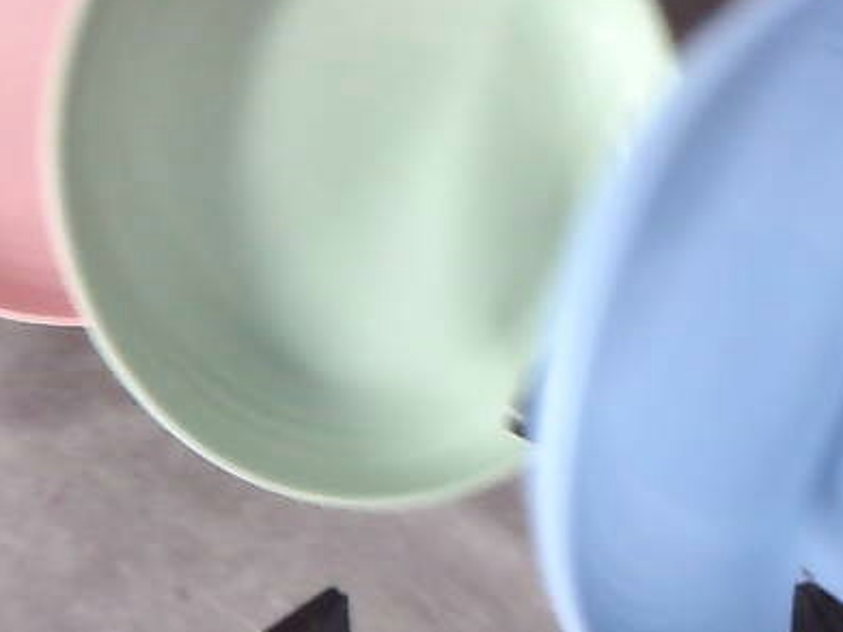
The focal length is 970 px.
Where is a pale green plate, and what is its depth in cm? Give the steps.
Pixel: (348, 87)
Edges: (70, 46), (561, 239)
Size in the image = √((561 − 70)² + (239 − 46)²) = 528 px
Physical size ≈ 16.2 cm
Distance from the camera = focal length × physical size / size in the image = 970 × 16.2 / 528 = 29.8 cm
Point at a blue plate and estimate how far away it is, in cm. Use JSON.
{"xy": [794, 285], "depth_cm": 27.6}
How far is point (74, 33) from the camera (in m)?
0.233
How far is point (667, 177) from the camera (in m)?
0.205
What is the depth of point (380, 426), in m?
0.316
